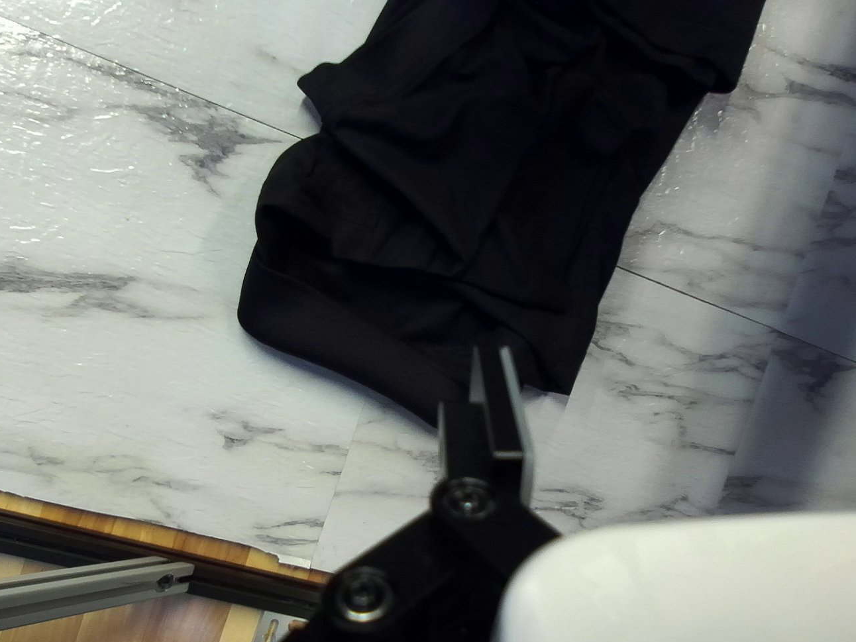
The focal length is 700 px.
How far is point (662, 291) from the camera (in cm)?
53.7
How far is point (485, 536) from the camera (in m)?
0.096
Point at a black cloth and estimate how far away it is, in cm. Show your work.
Pixel: (503, 108)
Edges: (307, 74), (626, 225)
Size in pixels = √((626 - 307)² + (225 - 74)²) = 353 px
Actual size ≈ 24.3 cm
Distance from the camera = focal length × actual size / size in pixels = 700 × 24.3 / 353 = 48.2 cm
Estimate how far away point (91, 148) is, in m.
0.423
